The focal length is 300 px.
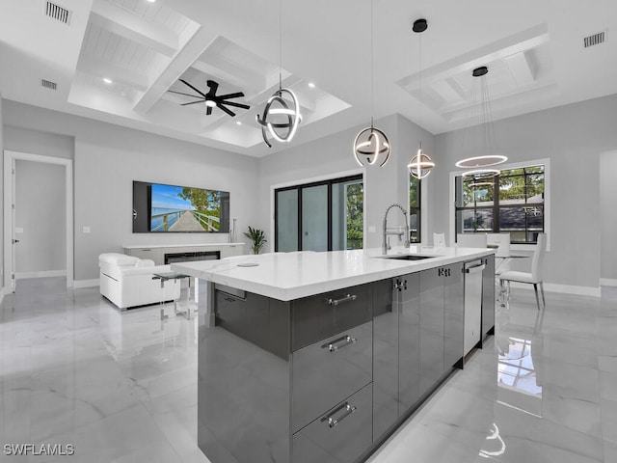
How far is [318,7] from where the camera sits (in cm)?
287

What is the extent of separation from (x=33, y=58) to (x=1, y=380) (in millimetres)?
3710

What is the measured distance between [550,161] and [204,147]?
7113 millimetres

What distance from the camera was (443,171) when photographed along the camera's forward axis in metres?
6.49

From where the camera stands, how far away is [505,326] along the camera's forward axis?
3.30 m

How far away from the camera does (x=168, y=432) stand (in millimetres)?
1553

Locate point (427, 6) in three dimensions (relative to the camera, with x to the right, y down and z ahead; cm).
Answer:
(116, -219, 288)

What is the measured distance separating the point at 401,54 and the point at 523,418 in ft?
12.4

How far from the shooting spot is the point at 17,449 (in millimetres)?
1416

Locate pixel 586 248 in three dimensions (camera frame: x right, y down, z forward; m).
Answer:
(4.58, 0.28, 4.87)

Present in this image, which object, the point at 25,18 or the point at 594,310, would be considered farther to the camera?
the point at 594,310

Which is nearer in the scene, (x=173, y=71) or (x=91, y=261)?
(x=173, y=71)

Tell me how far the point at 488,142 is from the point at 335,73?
371 cm

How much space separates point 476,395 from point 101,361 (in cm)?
279

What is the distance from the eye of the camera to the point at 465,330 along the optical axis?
7.52ft

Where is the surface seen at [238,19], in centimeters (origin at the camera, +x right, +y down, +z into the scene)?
(-72, -219, 305)

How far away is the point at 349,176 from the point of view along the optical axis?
20.5 ft

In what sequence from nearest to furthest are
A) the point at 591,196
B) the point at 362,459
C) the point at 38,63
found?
the point at 362,459 < the point at 38,63 < the point at 591,196

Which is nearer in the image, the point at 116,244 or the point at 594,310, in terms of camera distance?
the point at 594,310

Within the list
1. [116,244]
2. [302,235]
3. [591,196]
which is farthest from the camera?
[302,235]

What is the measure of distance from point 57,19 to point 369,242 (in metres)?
5.22

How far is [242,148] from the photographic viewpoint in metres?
7.37

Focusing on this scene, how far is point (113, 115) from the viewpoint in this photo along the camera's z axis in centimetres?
537
